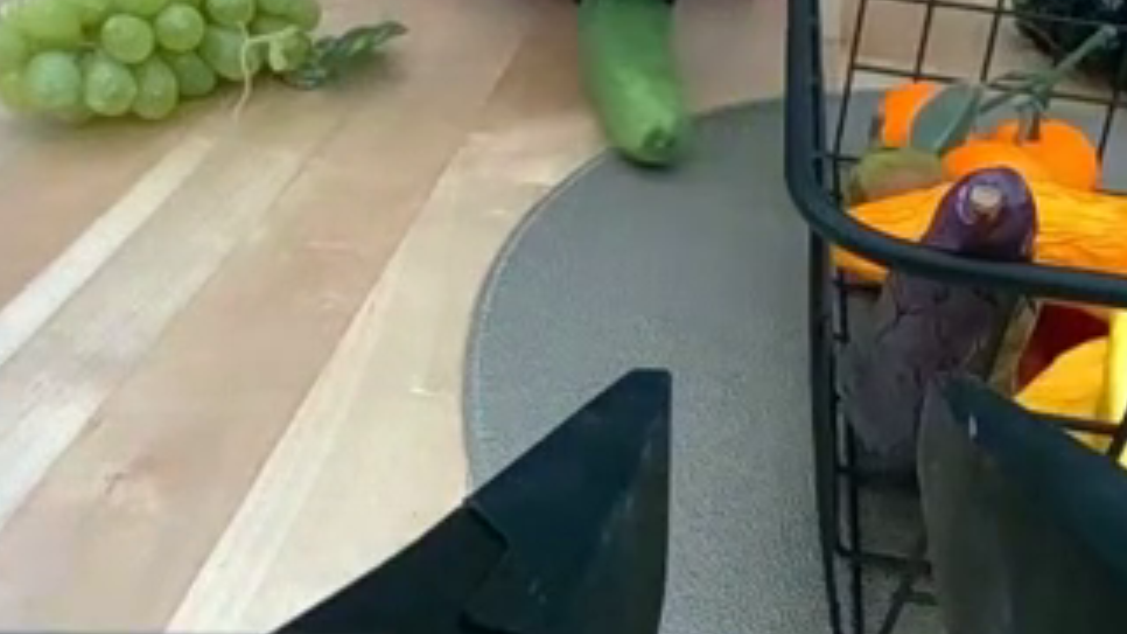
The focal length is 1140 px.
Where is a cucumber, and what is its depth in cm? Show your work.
Location: (631, 78)
Opposite edges: (582, 72), (675, 56)
Span in the image = √((675 - 582)² + (72 - 56)²) = 94 px
Physical span ≈ 3.8 cm
Depth = focal length · physical span / span in the image = 1140 · 3.8 / 94 = 46.1 cm
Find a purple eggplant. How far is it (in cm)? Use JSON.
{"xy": [925, 352], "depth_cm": 26.0}
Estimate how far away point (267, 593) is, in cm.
26.5
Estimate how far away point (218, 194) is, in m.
0.396
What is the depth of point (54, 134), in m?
0.415
